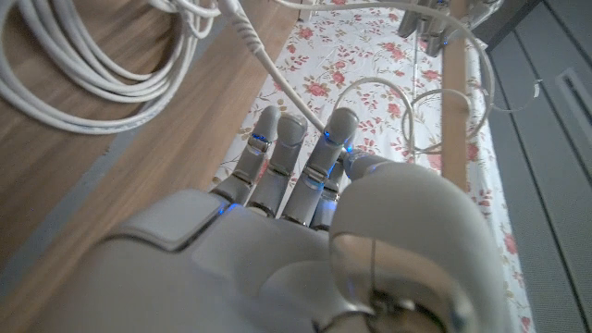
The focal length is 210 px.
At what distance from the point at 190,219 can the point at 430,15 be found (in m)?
0.396

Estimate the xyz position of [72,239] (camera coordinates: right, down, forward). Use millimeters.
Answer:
(-208, 55, 188)

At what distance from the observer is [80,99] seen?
0.493ft

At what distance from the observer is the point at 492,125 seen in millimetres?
1634

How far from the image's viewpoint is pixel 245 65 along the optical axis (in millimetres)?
447

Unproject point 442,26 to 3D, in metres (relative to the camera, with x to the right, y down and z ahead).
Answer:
(0.203, -0.194, 0.292)

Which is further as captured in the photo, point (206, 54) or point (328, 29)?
point (328, 29)

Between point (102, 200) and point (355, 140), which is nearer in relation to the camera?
point (102, 200)

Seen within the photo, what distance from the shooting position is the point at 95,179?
191 mm

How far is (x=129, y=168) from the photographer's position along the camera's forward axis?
0.745 feet

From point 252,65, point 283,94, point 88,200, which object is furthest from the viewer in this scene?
point 283,94

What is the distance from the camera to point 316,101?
68.3 centimetres

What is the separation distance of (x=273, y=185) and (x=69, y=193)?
185mm

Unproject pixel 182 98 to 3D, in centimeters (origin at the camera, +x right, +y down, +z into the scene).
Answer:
(-15.7, -9.3, 27.5)

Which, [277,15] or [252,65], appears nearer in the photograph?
[252,65]

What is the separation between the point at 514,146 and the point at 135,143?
2.040 meters

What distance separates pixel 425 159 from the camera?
65.5cm

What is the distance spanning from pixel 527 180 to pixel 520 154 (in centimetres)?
19.3

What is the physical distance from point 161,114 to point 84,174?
0.320 feet

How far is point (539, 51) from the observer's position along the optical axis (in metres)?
1.469

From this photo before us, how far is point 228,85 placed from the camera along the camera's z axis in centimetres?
39.6

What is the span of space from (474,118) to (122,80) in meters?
1.043

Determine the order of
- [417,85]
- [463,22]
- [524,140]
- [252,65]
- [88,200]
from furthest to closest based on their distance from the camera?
[524,140]
[417,85]
[252,65]
[463,22]
[88,200]
